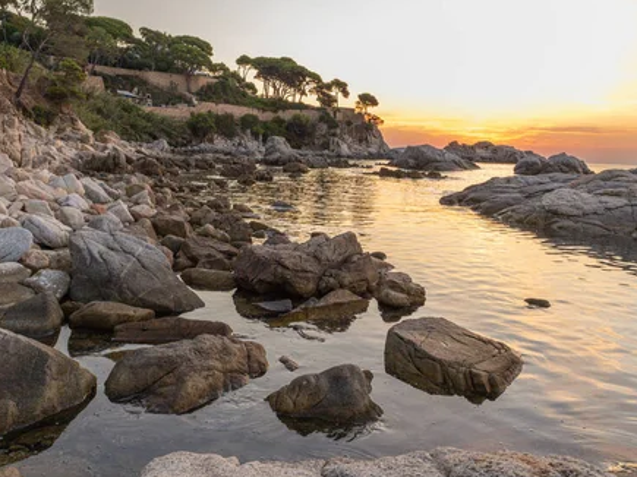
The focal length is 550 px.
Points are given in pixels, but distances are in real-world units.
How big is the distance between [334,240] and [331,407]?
27.0 feet

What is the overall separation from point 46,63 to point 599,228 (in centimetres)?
7333

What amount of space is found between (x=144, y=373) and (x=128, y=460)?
178 cm

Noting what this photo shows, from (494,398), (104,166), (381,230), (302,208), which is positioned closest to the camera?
(494,398)

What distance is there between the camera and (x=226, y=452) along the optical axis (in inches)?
279

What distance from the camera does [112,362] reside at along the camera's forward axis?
376 inches

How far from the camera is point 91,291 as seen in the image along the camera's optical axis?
39.2 feet

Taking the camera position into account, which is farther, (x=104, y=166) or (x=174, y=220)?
(x=104, y=166)

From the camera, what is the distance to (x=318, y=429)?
7817mm

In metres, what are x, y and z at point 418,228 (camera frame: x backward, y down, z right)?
(-28.44, -0.50, 5.14)

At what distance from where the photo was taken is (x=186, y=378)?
8274mm

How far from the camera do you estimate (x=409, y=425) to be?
8.19 m

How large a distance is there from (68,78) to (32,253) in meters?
44.4

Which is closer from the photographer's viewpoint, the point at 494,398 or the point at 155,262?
the point at 494,398

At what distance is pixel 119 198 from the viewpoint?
2381 centimetres

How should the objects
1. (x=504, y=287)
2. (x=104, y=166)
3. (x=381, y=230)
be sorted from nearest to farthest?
(x=504, y=287)
(x=381, y=230)
(x=104, y=166)

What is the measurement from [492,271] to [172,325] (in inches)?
492

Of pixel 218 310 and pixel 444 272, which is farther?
pixel 444 272

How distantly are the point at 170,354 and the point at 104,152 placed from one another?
39.7 meters

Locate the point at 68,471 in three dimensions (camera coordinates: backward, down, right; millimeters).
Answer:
(-6405, 2725, -2926)

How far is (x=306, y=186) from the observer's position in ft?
160

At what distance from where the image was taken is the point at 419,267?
19.4 m

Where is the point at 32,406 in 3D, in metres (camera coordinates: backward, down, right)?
(-7.29, 2.24, -3.82)
